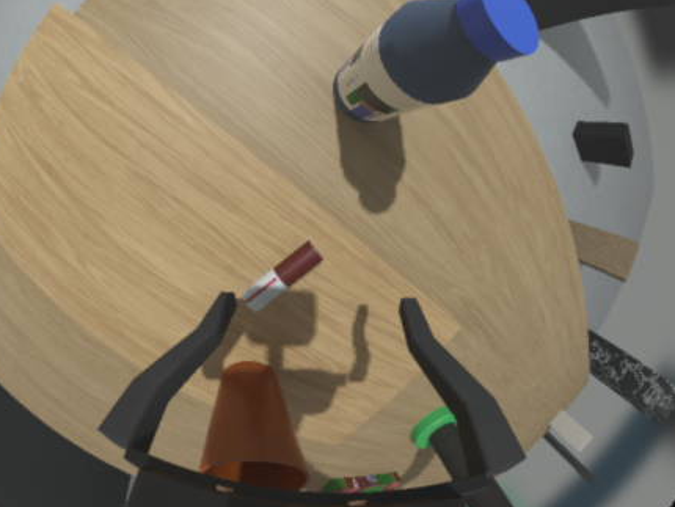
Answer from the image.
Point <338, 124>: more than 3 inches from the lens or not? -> yes
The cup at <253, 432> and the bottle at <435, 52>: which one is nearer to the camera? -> the bottle
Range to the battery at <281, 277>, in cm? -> 18.8 centimetres
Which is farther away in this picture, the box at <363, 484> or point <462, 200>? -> the box at <363, 484>
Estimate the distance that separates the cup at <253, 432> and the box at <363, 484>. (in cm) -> 36.5 centimetres
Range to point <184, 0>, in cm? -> 11.4 centimetres
